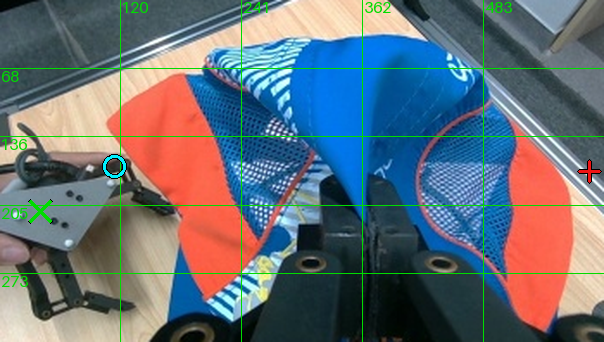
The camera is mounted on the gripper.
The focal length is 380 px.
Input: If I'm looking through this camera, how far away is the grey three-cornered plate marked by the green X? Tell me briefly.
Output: Estimated at 10.3 inches.
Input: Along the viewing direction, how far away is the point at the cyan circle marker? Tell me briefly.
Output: 14.0 inches.
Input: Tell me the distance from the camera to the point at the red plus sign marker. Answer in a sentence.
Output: The point at the red plus sign marker sits about 42.3 inches away.
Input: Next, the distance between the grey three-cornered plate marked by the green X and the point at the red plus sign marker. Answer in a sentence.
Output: The distance is about 51.9 inches.
